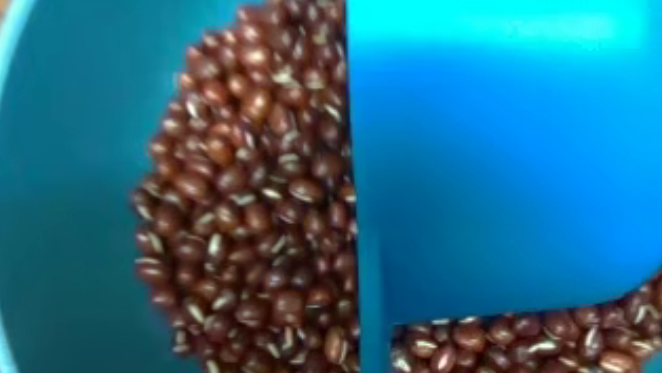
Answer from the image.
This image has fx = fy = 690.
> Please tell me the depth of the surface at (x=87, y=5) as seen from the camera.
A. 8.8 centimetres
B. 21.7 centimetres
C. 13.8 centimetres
C.
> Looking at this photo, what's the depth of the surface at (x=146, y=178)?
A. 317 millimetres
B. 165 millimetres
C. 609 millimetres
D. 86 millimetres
B.
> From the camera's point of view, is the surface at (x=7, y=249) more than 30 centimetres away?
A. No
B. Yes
A.
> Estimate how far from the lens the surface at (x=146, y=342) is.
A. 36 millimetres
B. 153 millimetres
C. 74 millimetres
B.
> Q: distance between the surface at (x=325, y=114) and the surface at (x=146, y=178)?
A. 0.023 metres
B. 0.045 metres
B.
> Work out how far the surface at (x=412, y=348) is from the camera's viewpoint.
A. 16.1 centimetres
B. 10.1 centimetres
A.
